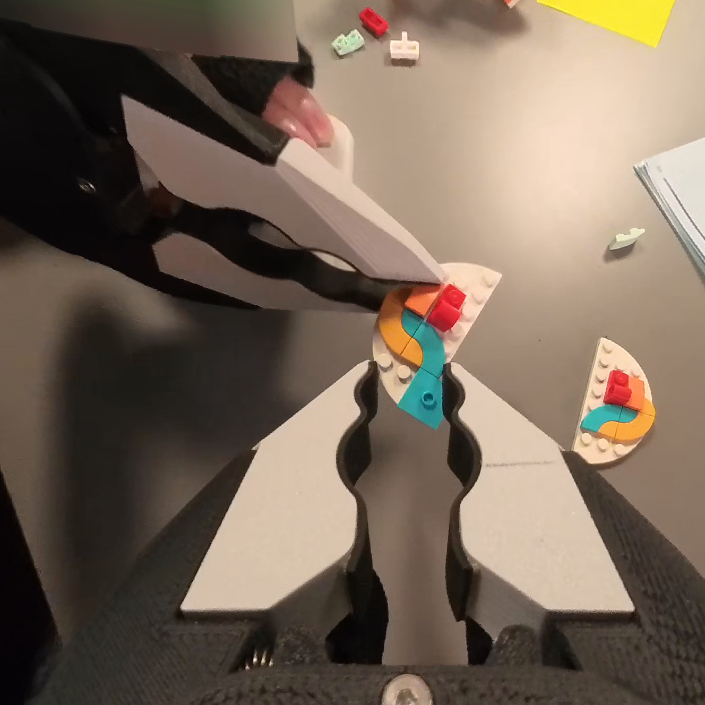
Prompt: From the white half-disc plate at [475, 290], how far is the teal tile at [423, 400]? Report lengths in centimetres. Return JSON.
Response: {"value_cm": 4.6}

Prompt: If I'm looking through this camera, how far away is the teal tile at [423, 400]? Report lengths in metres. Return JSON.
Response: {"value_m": 0.146}

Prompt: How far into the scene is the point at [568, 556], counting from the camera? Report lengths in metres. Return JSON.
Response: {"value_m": 0.063}

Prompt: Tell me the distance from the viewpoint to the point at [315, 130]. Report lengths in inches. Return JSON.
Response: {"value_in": 6.4}

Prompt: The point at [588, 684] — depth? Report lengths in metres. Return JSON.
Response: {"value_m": 0.043}

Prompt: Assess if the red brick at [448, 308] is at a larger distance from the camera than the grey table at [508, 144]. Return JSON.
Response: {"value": false}

